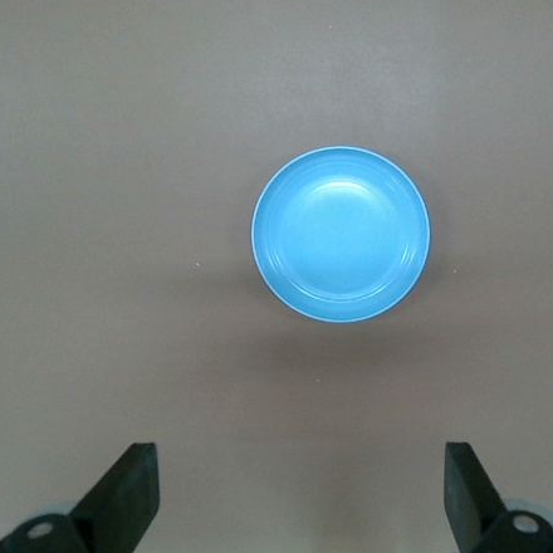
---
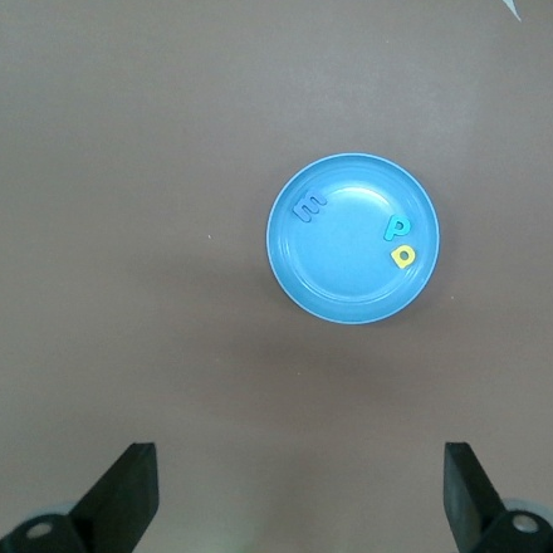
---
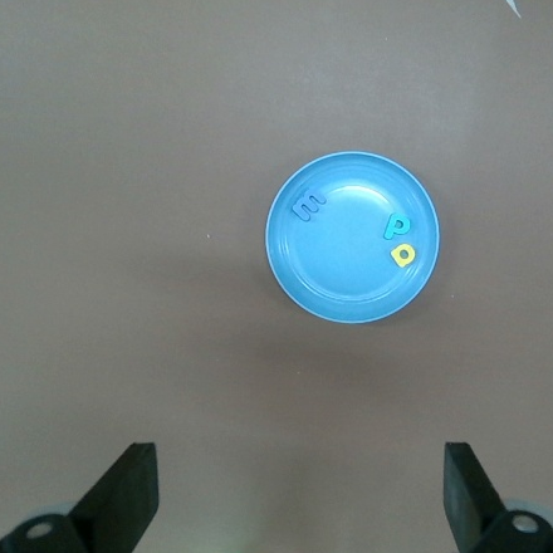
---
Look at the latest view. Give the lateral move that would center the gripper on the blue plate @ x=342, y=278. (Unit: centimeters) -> 2.1 cm right
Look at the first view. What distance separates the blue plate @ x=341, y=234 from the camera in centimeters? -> 55.9 cm
